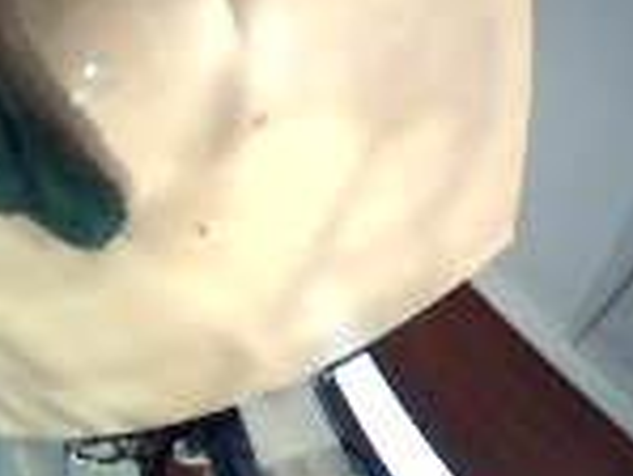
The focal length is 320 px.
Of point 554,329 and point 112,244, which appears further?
point 554,329

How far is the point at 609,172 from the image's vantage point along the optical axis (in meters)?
0.613

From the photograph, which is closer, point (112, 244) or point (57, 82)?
point (57, 82)

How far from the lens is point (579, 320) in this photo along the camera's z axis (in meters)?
1.090

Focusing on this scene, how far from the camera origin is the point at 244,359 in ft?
0.943

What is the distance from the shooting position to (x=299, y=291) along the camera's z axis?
24.5 cm

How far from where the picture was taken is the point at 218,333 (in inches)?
9.73

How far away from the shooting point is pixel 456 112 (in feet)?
0.618

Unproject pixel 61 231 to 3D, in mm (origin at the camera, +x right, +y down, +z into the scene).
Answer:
(-106, 8, 119)

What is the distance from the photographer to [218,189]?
0.525ft

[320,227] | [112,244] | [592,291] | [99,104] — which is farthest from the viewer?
[592,291]

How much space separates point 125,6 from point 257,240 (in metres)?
0.140

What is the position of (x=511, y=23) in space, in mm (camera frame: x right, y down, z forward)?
(136, -132, 157)

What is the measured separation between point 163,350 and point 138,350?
0.019 meters

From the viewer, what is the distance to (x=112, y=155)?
0.128 m

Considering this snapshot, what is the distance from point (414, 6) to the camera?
0.126 meters

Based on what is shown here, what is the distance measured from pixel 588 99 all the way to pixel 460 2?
688mm

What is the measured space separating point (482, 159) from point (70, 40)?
275 millimetres

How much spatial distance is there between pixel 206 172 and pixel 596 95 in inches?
31.57

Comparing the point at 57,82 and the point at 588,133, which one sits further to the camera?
the point at 588,133

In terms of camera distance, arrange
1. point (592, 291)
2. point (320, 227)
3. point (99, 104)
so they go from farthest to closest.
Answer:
point (592, 291)
point (320, 227)
point (99, 104)

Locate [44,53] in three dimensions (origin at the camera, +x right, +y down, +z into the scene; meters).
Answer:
(-0.110, -0.058, 0.087)

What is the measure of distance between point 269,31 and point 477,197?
232 mm
